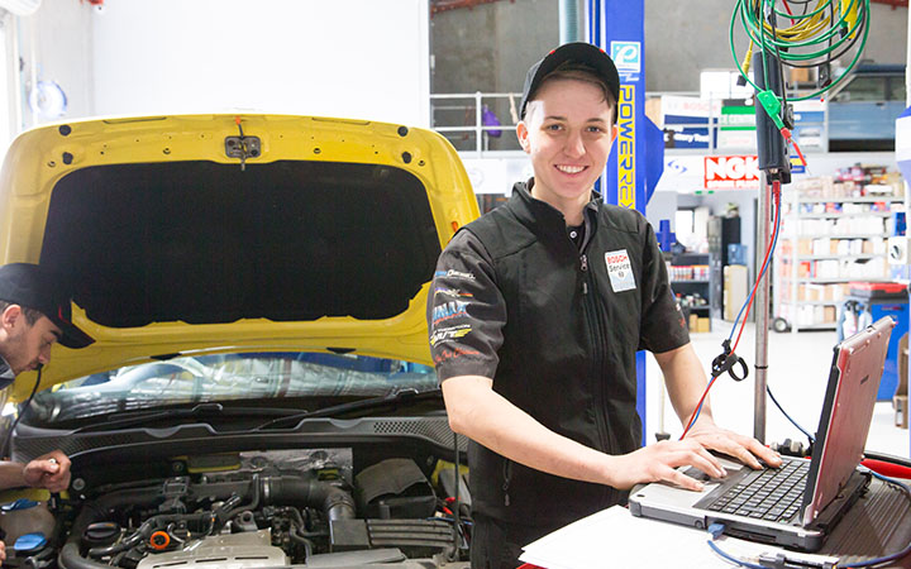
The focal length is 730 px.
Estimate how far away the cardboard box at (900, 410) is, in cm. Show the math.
Edge pixels: (900, 395), (900, 428)
True span ≈ 25.2 cm
Span in the image = 428 - 395 = 33 px
Distance from the camera = focal length × true span / span in the image = 730 × 25.2 / 33 = 557.5 cm
